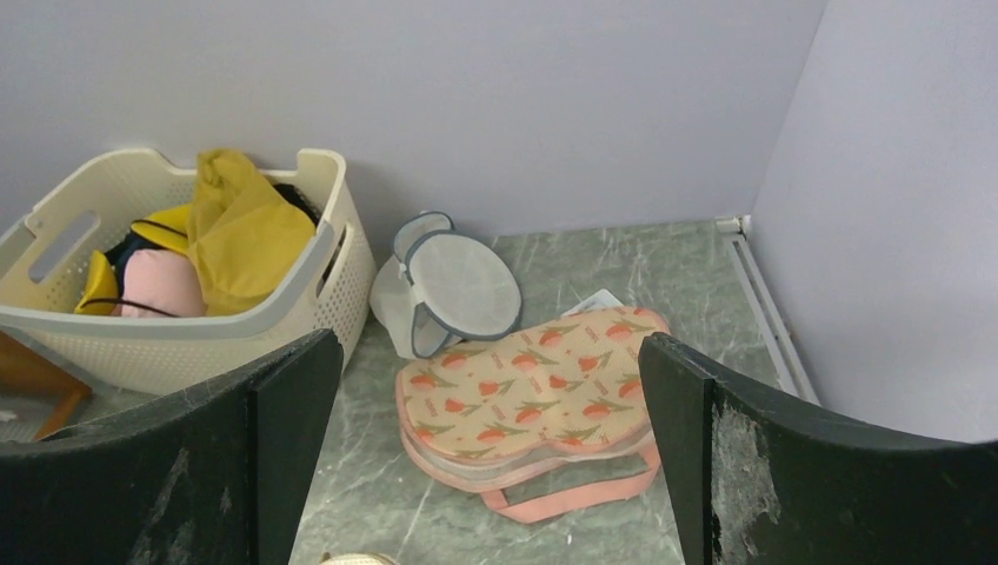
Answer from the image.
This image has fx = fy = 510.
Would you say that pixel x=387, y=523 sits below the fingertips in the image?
Yes.
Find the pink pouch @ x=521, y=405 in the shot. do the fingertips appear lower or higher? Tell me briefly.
The fingertips are higher in the shot.
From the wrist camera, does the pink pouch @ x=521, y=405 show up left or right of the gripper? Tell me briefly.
The pink pouch @ x=521, y=405? right.
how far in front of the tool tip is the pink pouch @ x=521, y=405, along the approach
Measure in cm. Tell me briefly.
Estimated 18.0 cm.
